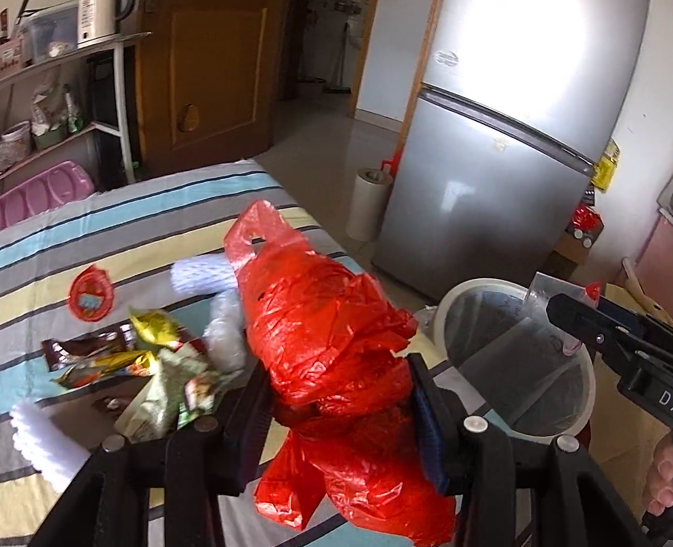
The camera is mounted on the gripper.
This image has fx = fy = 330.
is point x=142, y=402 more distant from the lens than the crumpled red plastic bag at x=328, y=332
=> Yes
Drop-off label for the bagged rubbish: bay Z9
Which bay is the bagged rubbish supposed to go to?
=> The bagged rubbish should go to bay Z9.
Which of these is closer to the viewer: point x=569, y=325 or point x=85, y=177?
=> Point x=569, y=325
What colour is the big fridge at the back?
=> Silver grey.
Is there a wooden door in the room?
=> Yes, there is.
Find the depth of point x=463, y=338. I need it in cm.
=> 45.9 centimeters
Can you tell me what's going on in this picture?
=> A gripper holds a crumpled plastic bag above a striped cloth scattered with wrappers, with a fridge and a bin in the background.
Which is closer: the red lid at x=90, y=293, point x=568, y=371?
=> The red lid at x=90, y=293
